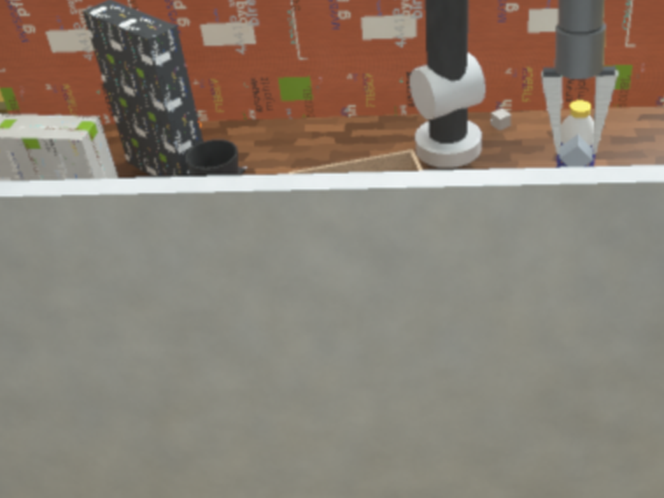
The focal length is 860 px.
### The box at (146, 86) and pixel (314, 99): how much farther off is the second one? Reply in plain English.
Taking the box at (146, 86) as the reference, pixel (314, 99) is farther away by 0.46 m.

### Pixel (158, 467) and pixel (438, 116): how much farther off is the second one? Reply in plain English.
Taking pixel (158, 467) as the reference, pixel (438, 116) is farther away by 0.48 m.

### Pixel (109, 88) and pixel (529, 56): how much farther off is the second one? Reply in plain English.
Taking pixel (109, 88) as the reference, pixel (529, 56) is farther away by 0.25 m.

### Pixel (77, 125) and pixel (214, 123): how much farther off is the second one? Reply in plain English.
Taking pixel (77, 125) as the reference, pixel (214, 123) is farther away by 0.36 m.

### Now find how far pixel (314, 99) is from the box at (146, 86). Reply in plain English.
A string stretched from the box at (146, 86) to pixel (314, 99) would measure 0.53 m.

